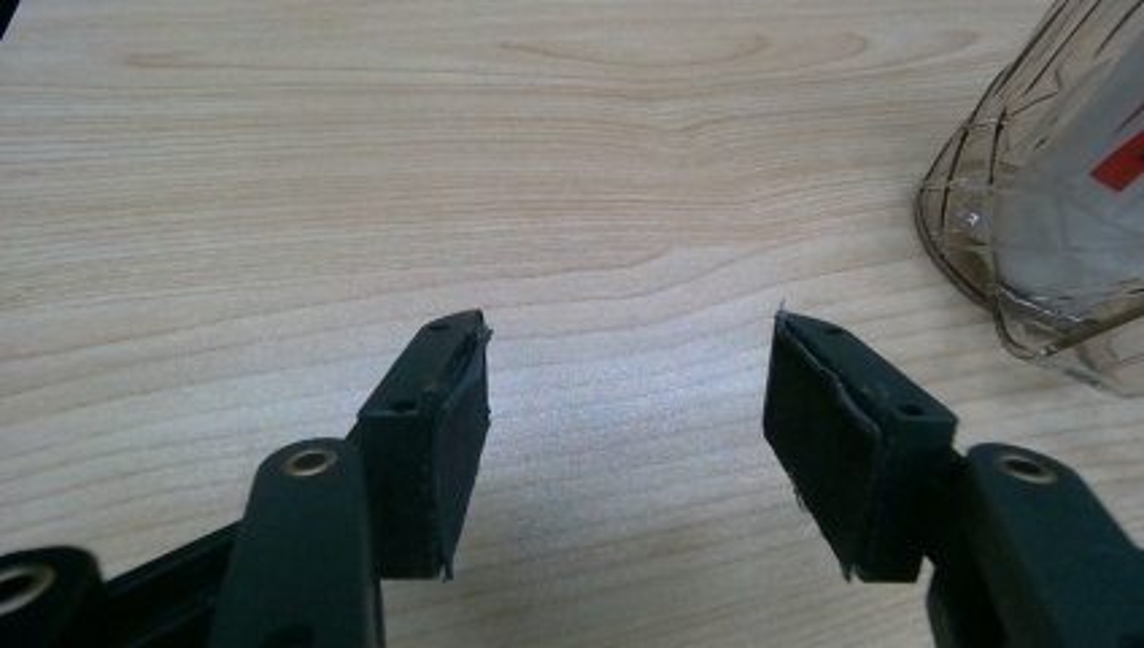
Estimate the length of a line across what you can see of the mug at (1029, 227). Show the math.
True size ≈ 7.7 cm
Edges: (1029, 39), (1029, 360)
Size in the image = 360 - 39 = 321 px
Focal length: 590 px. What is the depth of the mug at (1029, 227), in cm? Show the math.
Distance from the camera = focal length × true size / size in the image = 590 × 7.7 / 321 = 14.2 cm
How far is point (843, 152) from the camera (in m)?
0.191
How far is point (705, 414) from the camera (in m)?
0.139
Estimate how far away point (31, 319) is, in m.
0.135
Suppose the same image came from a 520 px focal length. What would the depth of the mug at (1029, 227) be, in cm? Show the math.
Distance from the camera = focal length × true size / size in the image = 520 × 7.7 / 321 = 12.5 cm
